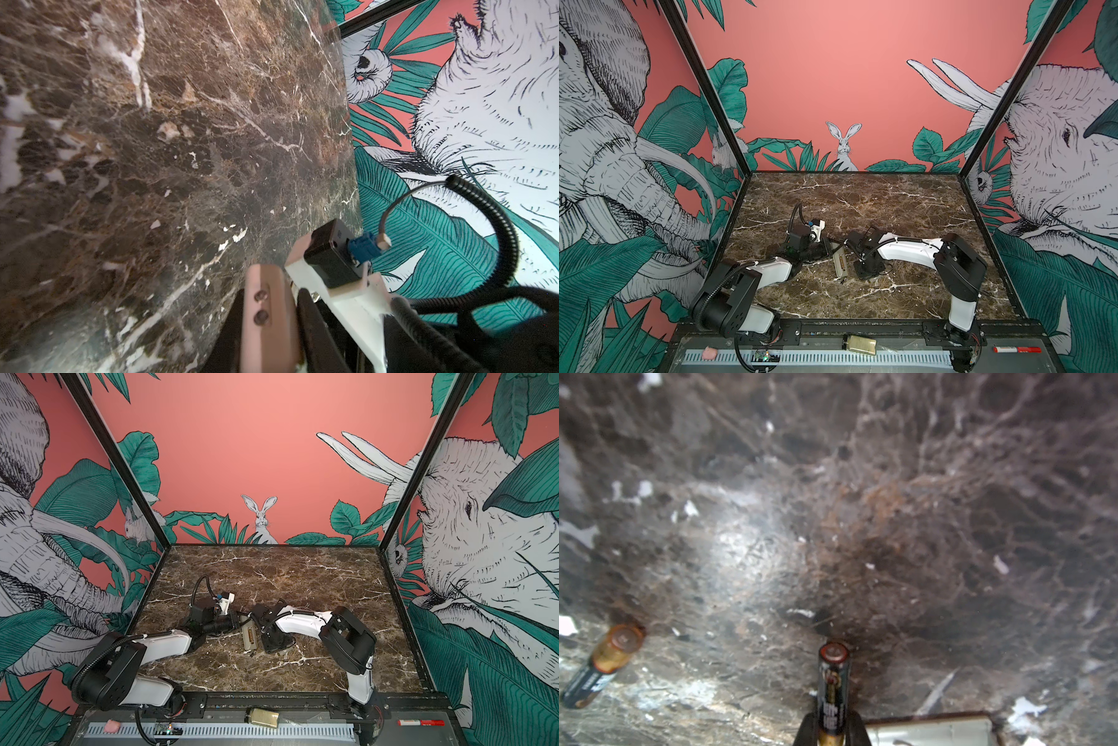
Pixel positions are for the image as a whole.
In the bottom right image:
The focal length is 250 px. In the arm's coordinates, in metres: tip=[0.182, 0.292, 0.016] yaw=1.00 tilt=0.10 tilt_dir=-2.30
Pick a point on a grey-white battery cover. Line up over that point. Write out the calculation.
Grey-white battery cover: pixel (932, 741)
Where the gripper would land: (827, 726)
Error right in the image: about 0.042 m
Error up in the image: about -0.010 m
Image right, in the arm's axes = (cos(yaw), sin(yaw)) = (cos(1.00), sin(1.00)) = (0.540, 0.841)
Image up, in the arm's axes = (-sin(yaw), cos(yaw)) = (-0.841, 0.540)
Move = error right * image right + error up * image up = 0.042 * (0.540, 0.841) + (-0.010) * (-0.841, 0.540) = (0.031, 0.030) m
New position = tip + move = (0.182, 0.292) + (0.031, 0.030) = (0.213, 0.322) m
Distance to move = sqrt(0.031^2 + 0.030^2) = 0.043 m
Lined up before moving (within 0.02 m)? 0.043 >= 0.02, so no
